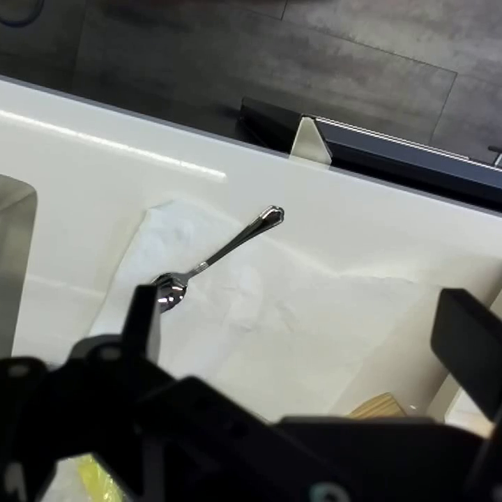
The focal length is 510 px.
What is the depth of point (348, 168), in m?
0.491
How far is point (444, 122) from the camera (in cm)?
135.2
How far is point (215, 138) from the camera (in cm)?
47.3
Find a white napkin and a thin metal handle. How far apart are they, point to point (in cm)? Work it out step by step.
White napkin: pixel (274, 330), depth ≈ 52.9 cm
Thin metal handle: pixel (270, 217), depth ≈ 49.0 cm
Difference in the image plane ≈ 11.4 cm
Depth difference = 52.9 − 49.0 = 3.9 cm
Distance = √(difference in the image plane² + depth difference²) = √(11.4² + 3.9²) = 12.0 cm
